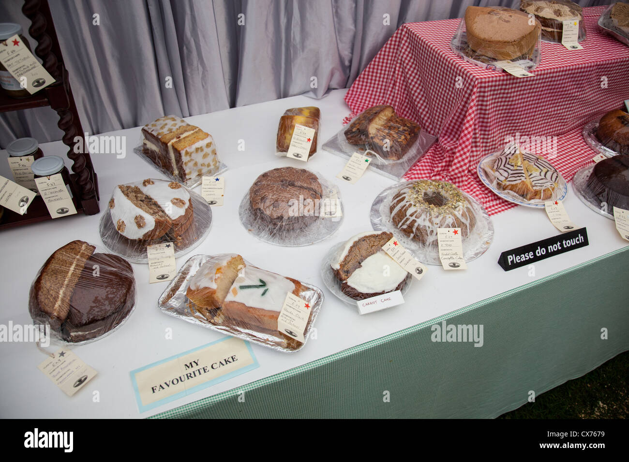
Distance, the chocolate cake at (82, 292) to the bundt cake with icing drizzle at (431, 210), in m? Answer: 0.777
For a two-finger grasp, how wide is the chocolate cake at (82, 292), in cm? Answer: 19.5
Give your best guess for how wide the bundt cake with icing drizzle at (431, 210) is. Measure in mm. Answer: 200
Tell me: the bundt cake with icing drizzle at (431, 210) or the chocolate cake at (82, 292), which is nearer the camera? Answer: chocolate cake
